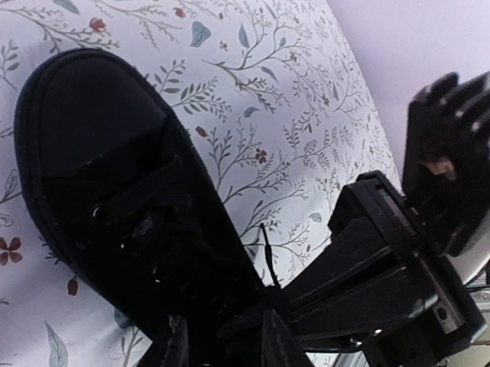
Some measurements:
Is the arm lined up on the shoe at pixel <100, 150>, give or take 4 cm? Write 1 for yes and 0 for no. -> 0
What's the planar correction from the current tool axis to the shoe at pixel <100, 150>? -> 4.7 cm to the left; 5.4 cm up
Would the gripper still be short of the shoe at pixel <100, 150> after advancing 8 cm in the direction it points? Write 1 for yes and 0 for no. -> 0
